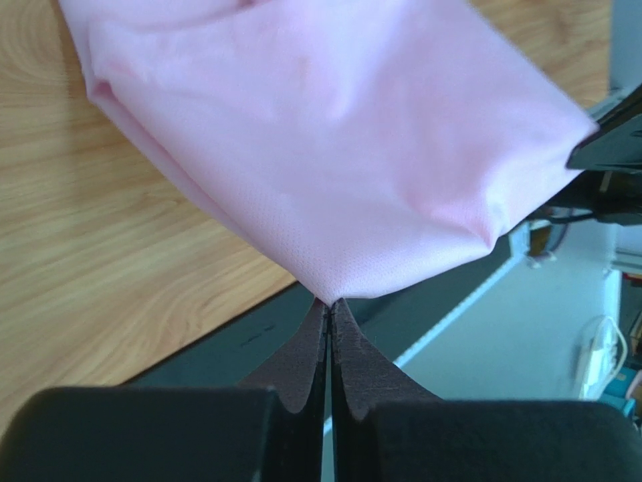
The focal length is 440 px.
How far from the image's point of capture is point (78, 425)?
0.031 metres

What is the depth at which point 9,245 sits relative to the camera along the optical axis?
7.63 inches

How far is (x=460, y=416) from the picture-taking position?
31mm

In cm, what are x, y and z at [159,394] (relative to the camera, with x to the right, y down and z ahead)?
(-1.2, 1.2, 3.3)

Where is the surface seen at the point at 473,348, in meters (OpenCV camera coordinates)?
(0.172, 0.121, 0.483)

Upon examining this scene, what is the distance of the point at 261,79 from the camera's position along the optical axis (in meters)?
0.224

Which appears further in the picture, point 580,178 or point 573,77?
point 573,77

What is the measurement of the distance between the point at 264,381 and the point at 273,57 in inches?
7.71

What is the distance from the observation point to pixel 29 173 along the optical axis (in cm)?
19.4

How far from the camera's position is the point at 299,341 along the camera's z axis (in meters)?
0.098

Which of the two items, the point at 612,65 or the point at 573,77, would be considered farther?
the point at 612,65

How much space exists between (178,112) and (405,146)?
0.379 feet

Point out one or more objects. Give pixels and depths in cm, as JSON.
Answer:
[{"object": "pink cloth", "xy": [340, 130], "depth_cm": 22.7}]

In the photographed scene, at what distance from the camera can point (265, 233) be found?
0.488ft

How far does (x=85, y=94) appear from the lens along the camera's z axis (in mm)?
203

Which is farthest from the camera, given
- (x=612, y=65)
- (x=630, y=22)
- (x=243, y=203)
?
(x=612, y=65)

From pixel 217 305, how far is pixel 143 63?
0.140 m

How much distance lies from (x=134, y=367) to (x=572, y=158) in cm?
27.6
